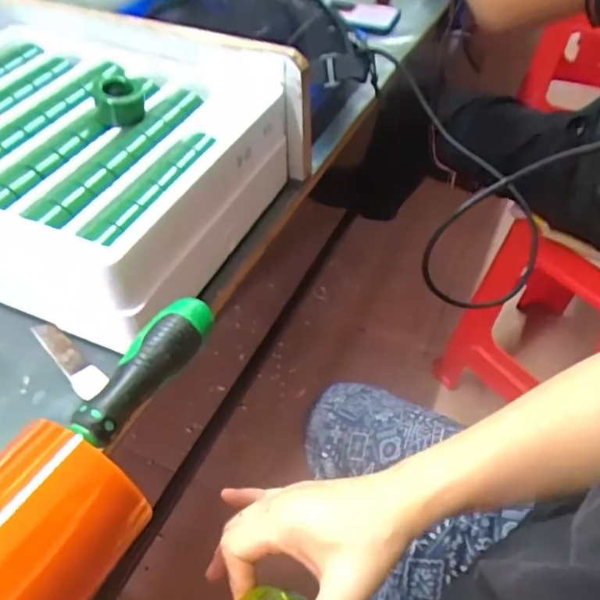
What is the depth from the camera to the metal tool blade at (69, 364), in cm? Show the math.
Opposite edges: (33, 326), (99, 392)
Physical span parallel to the image plane ~ 7.0 cm
Span in pixels = sqrt((99 - 33)**2 + (392 - 326)**2) = 93 px
Focal length ~ 580 px
Depth = focal length * physical span / span in pixels = 580 * 7.0 / 93 = 43.7 cm
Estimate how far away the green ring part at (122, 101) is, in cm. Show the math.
Opposite edges: (118, 74), (118, 127)
Physical span parallel to the image plane ~ 4.4 cm
Span in pixels = 127 - 74 = 53 px
Depth = focal length * physical span / span in pixels = 580 * 4.4 / 53 = 48.2 cm
